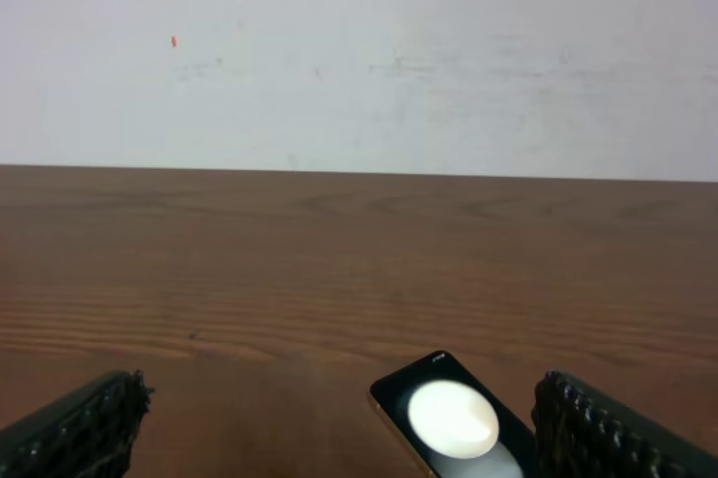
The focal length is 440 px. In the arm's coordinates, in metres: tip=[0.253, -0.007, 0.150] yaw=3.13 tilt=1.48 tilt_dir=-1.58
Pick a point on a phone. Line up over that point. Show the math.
Phone: at (466, 437)
Going straight down, the gripper lands: below the image
Error right in the image ≈ 0.081 m
Error up in the image ≈ 0.098 m
Image right, in the arm's axes = (cos(yaw), sin(yaw)) = (cos(3.13), sin(3.13)) = (-1.000, 0.012)
Image up, in the arm's axes = (-sin(yaw), cos(yaw)) = (-0.012, -1.000)
Move = error right × image right + error up × image up = 0.081 × (-1.000, 0.012) + 0.098 × (-0.012, -1.000) = (-0.082, -0.097) m
Target = tip + move = (0.253, -0.007) + (-0.082, -0.097) = (0.171, -0.104) m
Distance to move = √((-0.082)² + (-0.097)²) = 0.127 m
Lined up before the move (within 0.02 m)? 0.127 ≥ 0.02, so no
